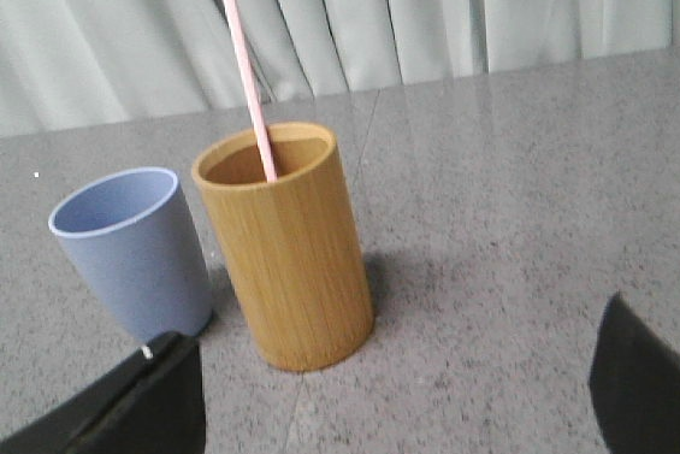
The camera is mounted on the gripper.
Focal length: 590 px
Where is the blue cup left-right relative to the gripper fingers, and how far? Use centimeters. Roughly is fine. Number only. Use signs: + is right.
-15
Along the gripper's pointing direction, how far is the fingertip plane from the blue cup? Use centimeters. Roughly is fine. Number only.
22
